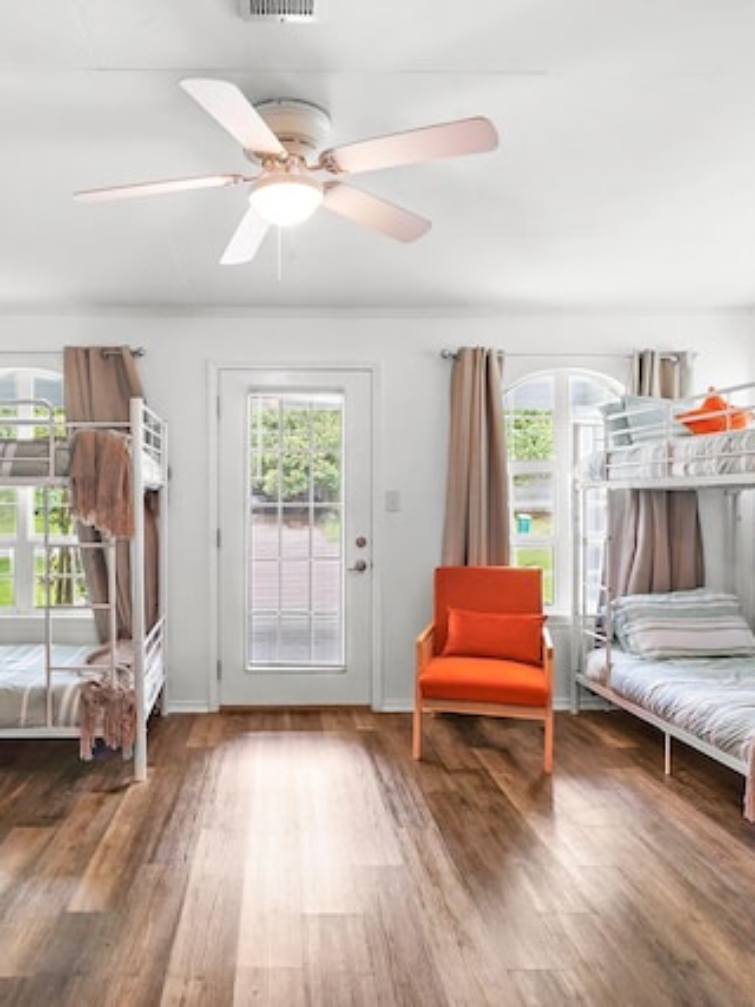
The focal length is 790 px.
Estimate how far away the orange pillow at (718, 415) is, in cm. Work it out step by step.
Edge pixels: (677, 418), (752, 418)
Real size ≈ 36.7 cm
Size in pixels = 752 − 677 = 75 px
Depth = focal length × real size / size in pixels = 790 × 36.7 / 75 = 386.6 cm
